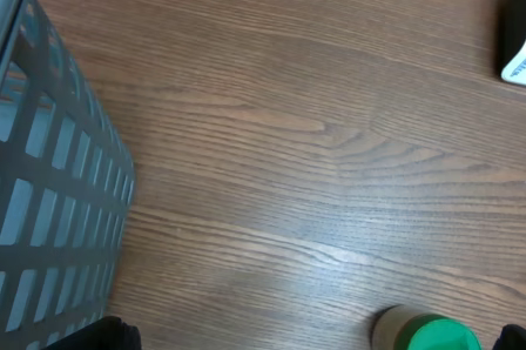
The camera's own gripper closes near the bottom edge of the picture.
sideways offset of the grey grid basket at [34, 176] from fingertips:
left by 11cm
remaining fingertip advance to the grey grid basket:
7cm
